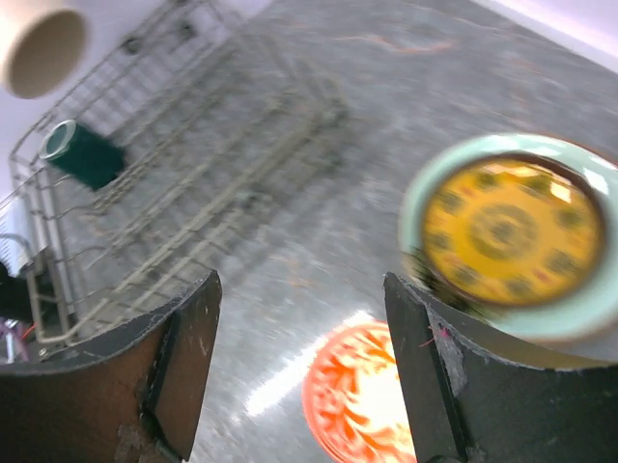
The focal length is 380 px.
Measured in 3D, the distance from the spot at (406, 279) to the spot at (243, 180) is 26.2cm.
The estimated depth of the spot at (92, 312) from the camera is 53.7cm.
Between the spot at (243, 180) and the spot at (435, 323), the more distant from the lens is the spot at (243, 180).
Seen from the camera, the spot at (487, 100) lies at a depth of 43.0cm.
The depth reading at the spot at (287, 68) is 58.2cm.
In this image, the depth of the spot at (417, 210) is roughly 37.0cm.
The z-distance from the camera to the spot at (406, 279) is 38.6cm.
